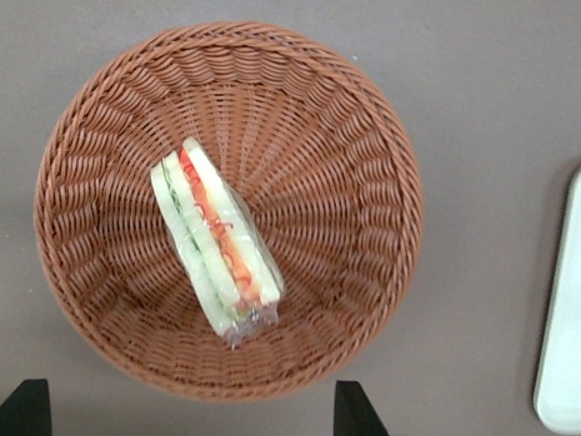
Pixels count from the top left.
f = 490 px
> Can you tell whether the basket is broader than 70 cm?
no
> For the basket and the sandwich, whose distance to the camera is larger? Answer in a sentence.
Out of the basket and the sandwich, the one further from the camera is the basket.
